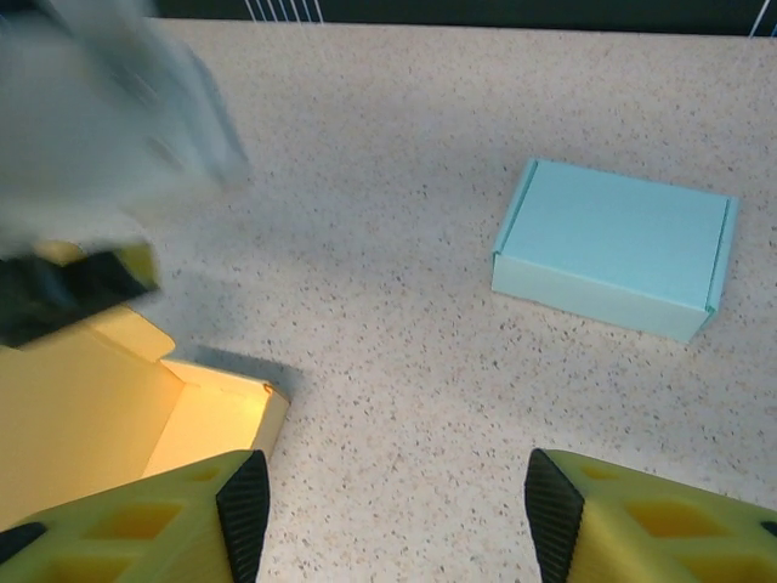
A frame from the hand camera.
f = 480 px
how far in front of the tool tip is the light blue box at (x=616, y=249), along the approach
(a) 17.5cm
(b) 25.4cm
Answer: b
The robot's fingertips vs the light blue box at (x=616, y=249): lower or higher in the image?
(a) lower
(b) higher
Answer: a
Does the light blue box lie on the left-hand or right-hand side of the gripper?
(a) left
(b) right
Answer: b
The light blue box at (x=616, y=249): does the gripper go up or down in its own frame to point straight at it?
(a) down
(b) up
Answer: a
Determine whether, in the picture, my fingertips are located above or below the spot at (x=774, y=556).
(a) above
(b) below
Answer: a
